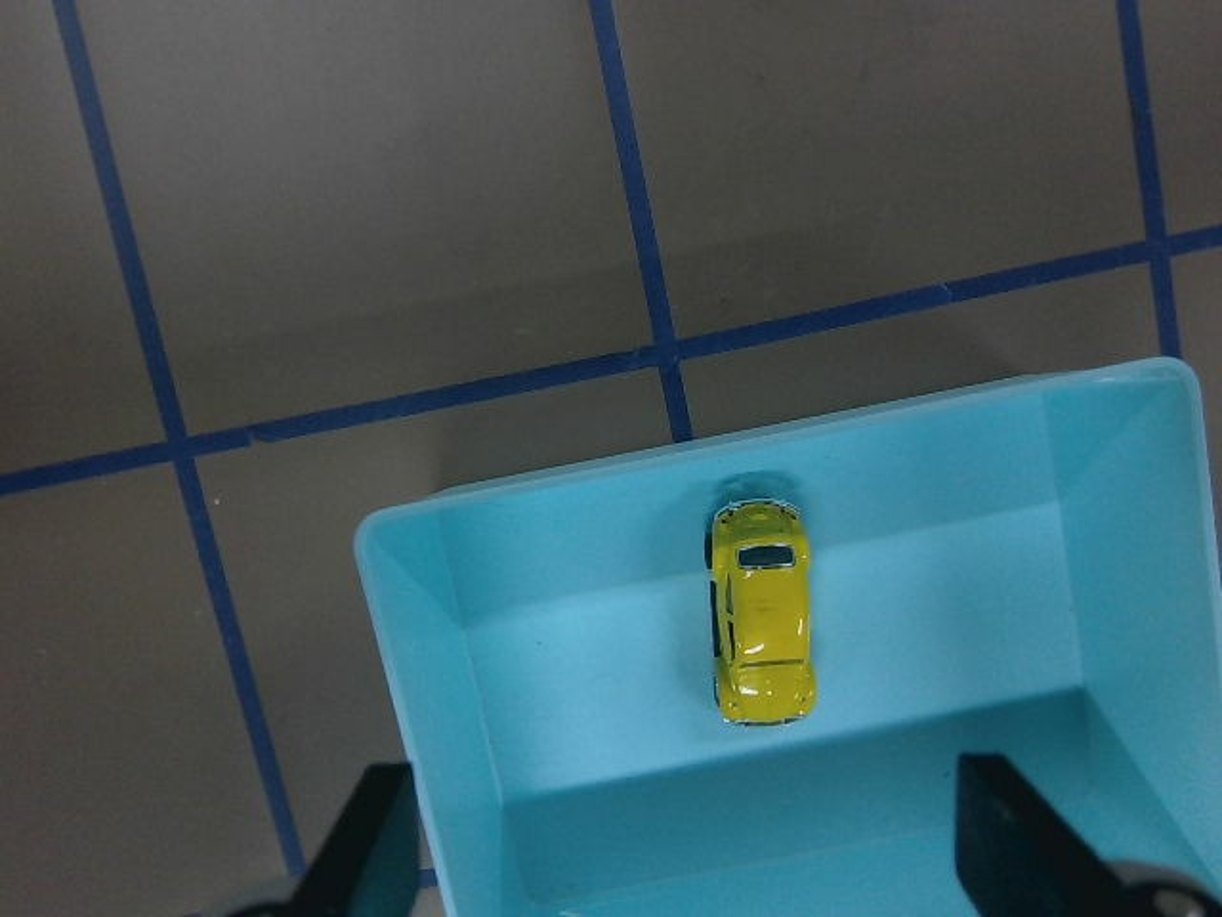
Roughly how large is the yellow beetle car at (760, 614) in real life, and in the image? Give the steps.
Real span ≈ 10.7 cm
Endpoints: (755, 500), (765, 723)
Span in pixels = √((765 − 755)² + (723 − 500)²) = 223 px
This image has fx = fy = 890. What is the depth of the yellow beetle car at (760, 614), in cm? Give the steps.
Depth = focal length × real span / span in pixels = 890 × 10.7 / 223 = 42.7 cm
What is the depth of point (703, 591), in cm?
44.1
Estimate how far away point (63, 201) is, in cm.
41.7
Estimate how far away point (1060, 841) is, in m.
0.116
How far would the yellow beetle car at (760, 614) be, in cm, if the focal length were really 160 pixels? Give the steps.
Depth = focal length × real span / span in pixels = 160 × 10.7 / 223 = 7.7 cm
